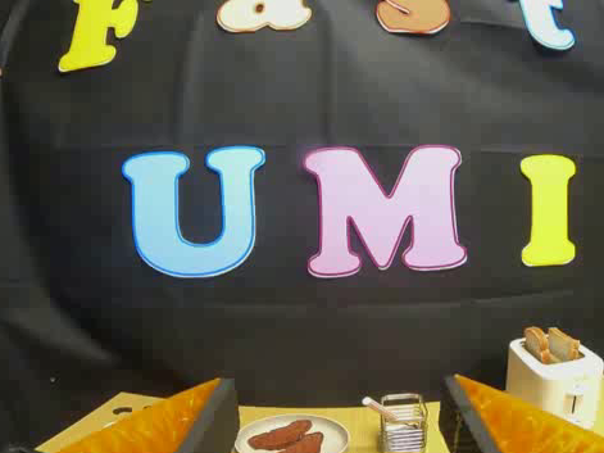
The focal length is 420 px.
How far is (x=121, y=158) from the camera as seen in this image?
88.5 cm

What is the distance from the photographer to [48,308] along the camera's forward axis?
0.90m

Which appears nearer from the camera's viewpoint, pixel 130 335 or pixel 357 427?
pixel 357 427

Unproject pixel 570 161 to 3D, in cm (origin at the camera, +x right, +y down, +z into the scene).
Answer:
(65.8, -18.3, 87.6)

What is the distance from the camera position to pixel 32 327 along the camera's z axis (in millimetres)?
895

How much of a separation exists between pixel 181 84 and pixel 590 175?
103.8 cm

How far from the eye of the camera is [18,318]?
895 millimetres

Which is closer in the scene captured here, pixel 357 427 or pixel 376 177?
pixel 357 427

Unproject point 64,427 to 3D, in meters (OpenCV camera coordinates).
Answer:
(-0.664, 0.627, 0.886)

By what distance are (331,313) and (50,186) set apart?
2.440 ft

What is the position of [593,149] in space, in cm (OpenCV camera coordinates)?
(74.7, -22.5, 88.2)

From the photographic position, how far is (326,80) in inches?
34.89

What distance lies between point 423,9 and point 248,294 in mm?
890

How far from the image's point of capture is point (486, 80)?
884 mm

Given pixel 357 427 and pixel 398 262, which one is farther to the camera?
pixel 398 262

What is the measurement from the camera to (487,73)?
2.906 ft

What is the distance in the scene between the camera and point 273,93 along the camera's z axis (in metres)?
0.89

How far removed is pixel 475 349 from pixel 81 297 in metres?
0.92

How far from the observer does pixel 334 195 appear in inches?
33.96

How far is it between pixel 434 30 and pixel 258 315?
2.857 ft

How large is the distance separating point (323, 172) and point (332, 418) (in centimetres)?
58.3
